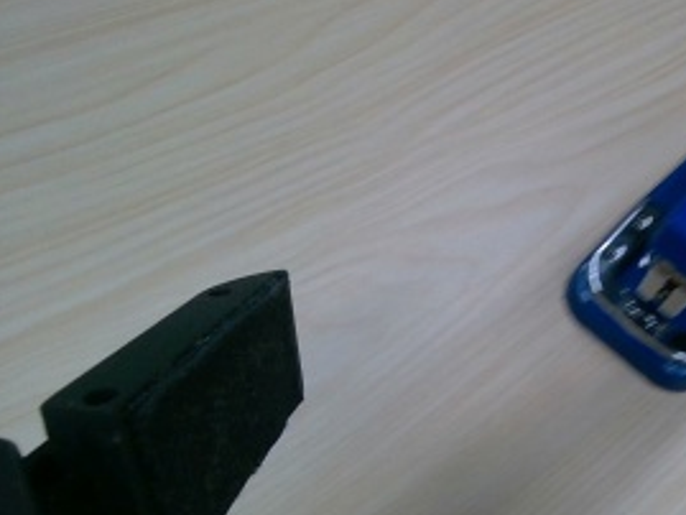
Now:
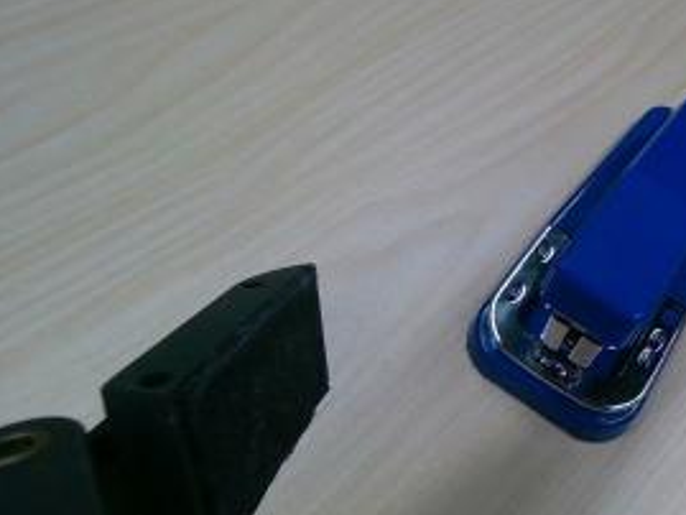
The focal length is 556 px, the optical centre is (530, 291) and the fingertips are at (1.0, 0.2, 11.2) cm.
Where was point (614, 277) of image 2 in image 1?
out of view
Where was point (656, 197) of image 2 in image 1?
out of view
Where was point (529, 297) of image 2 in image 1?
[626, 256]
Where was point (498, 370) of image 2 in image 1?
[592, 317]
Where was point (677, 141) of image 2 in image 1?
out of view
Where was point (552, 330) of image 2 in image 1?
[650, 281]
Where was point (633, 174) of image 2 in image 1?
out of view
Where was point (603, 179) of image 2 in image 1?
out of view
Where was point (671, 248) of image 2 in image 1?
out of view
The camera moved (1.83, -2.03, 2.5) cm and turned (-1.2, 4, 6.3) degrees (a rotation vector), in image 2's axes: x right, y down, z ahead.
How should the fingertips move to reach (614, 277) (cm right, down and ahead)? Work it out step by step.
Match in image 1: out of view, so can't triangulate
Depth by eye ~ 12.5 cm
Right of the camera = (x - centre x) * depth / focal length = (614 - 530) * 12.5 / 556 = 1.9 cm
Down from the camera = (y - centre y) * depth / focal length = (277 - 291) * 12.5 / 556 = -0.3 cm
Offset = (right, down, depth) - fingertips = (1.9, -0.3, 12.5) - (1.0, 0.2, 11.2) = (0.9, -0.5, 1.3) cm
Between the fingers? maybe
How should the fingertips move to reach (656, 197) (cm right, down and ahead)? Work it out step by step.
Match in image 1: out of view, so can't triangulate
Depth by eye ~ 14.1 cm
Right of the camera = (x - centre x) * depth / focal length = (656 - 530) * 14.1 / 556 = 3.2 cm
Down from the camera = (y - centre y) * depth / focal length = (197 - 291) * 14.1 / 556 = -2.4 cm
Offset = (right, down, depth) - fingertips = (3.2, -2.4, 14.1) - (1.0, 0.2, 11.2) = (2.2, -2.6, 2.9) cm
Between the fingers? no
